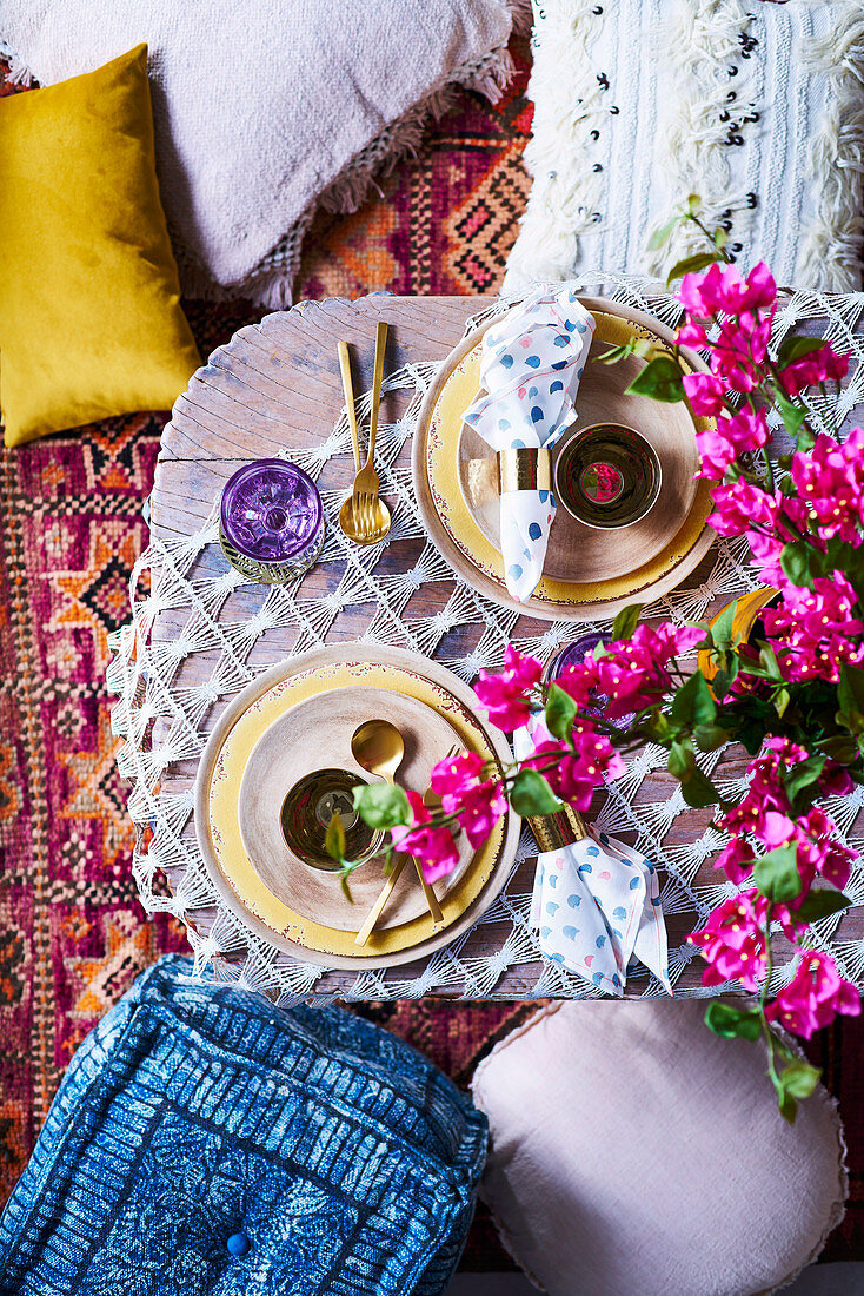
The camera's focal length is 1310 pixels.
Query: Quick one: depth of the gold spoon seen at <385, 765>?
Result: 1183 millimeters.
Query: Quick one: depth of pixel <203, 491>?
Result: 1269 millimeters.
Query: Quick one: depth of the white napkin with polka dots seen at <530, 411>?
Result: 1139 millimeters.
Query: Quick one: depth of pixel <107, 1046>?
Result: 1378 millimeters.
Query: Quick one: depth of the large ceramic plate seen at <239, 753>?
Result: 1215 millimeters.
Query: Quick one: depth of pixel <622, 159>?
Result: 1466 millimeters.
